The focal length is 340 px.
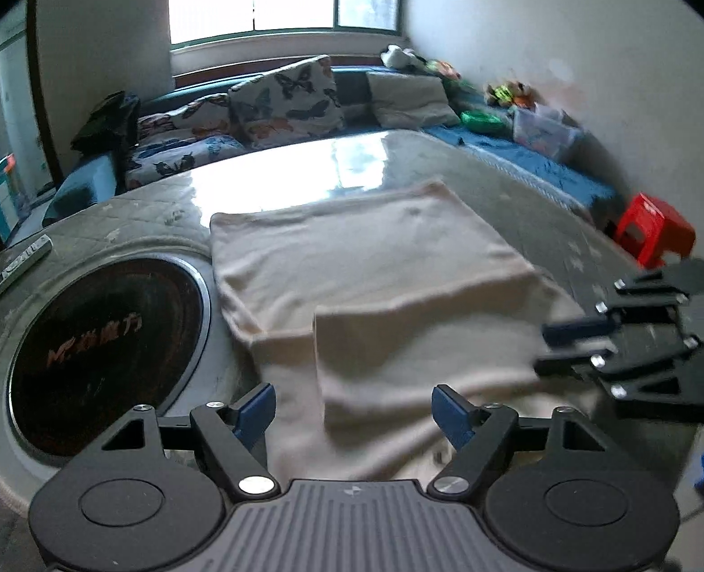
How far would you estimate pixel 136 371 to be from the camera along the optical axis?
0.205 meters

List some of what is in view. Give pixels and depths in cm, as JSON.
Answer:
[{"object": "cream garment", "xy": [374, 280], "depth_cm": 27.1}]

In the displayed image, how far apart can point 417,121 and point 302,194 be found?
5.946 ft

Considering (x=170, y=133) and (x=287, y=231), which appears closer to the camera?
(x=287, y=231)

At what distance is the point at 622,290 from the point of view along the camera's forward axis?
0.597 feet

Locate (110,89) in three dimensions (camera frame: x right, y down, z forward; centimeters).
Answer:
(-128.7, -108.5, 119.5)

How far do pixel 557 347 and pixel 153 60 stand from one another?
80.80 inches

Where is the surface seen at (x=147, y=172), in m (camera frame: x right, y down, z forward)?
(-0.902, -0.520, 1.220)

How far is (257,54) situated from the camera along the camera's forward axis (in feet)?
6.576

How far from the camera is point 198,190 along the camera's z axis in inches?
16.84

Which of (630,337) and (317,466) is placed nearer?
(317,466)

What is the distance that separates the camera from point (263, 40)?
195.7 centimetres

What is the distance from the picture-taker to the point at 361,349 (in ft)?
0.672

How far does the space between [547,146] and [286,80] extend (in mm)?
1529

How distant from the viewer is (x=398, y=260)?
0.293 meters

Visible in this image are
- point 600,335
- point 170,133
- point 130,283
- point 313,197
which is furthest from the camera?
point 170,133

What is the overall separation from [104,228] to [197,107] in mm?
1402

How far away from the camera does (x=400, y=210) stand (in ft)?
1.194
